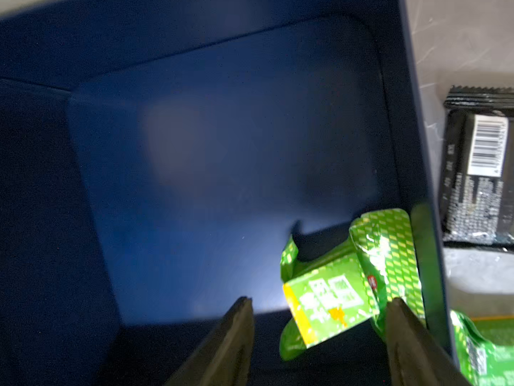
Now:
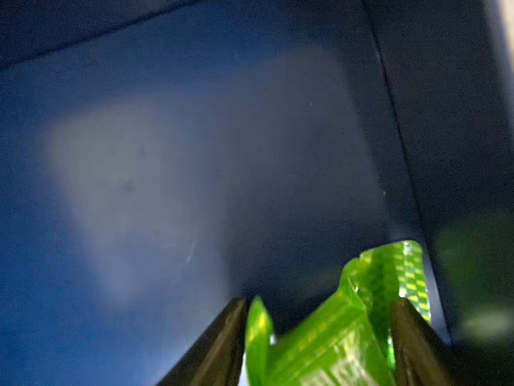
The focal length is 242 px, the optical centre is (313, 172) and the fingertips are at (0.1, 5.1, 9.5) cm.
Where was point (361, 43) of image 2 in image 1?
[370, 67]
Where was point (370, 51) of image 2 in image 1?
[375, 72]
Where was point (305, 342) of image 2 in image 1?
[317, 264]
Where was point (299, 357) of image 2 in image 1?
[310, 270]
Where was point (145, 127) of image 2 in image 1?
[219, 110]
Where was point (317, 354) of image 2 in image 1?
[321, 269]
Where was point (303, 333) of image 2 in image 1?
[317, 260]
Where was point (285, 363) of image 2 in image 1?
[303, 269]
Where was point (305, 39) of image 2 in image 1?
[333, 61]
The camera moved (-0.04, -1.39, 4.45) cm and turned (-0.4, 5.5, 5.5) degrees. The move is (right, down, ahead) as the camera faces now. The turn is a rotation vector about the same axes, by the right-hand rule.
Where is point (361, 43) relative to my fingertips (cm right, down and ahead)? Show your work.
Match in image 1: (370, 67)
Lens distortion: small, but non-square pixels can throw off triangulation
Depth by eye ≈ 8.8 cm
Right of the camera ≈ 1.7 cm
Down from the camera ≈ -4.4 cm
Offset = (right, down, depth) - fingertips = (1.7, -4.4, 8.8) - (0.1, 5.1, 9.5) = (1.6, -9.5, -0.7) cm
Would the fingertips close on that exact spot? no
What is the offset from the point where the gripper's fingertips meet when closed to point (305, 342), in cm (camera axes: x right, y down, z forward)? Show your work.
Match in image 1: (317, 264)
Lens distortion: small
Without the rotation = (317, 264) rotated by (0.4, -5.5, -5.5) degrees = (303, 262)
Shift in y = 262 - 342 = -80 px
Pixels from centre = 262 - 172 = 90 px
Depth = (focal length × move down - pixels from centre × move ahead) / shift = (242 × (-1.39) - 90 × 4.45) / (-80) = (-336.38 - 400.5) / (-80) = -736.88 / (-80) = 9.2 cm
Right of the camera ≈ -0.3 cm
Down from the camera ≈ 6.0 cm
Offset = (right, down, depth) - fingertips = (-0.3, 6.0, 9.2) - (0.1, 5.1, 9.5) = (-0.4, 0.9, -0.3) cm
Would the fingertips close on that exact spot? yes
